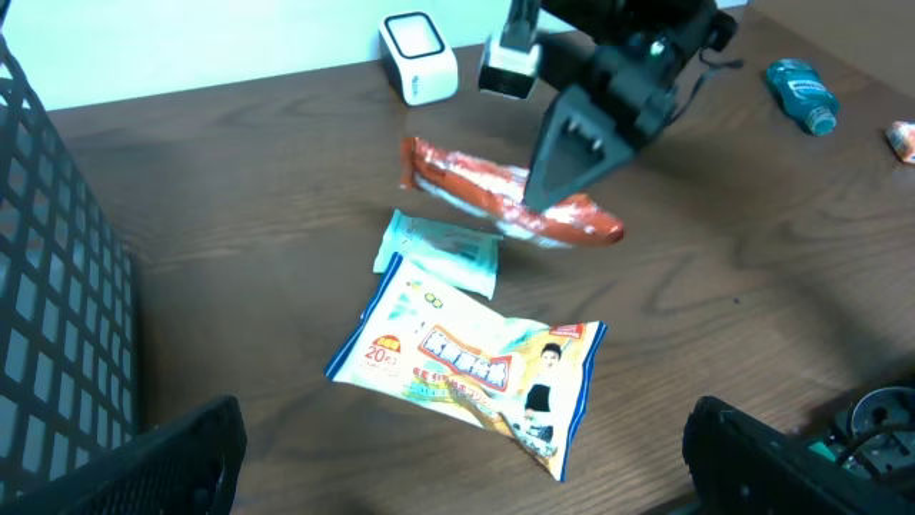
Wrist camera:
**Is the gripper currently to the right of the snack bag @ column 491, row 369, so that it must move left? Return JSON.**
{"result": false}

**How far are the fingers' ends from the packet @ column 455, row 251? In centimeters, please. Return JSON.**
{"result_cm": 42.5}

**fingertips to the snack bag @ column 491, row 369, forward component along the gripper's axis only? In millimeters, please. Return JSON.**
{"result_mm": 244}

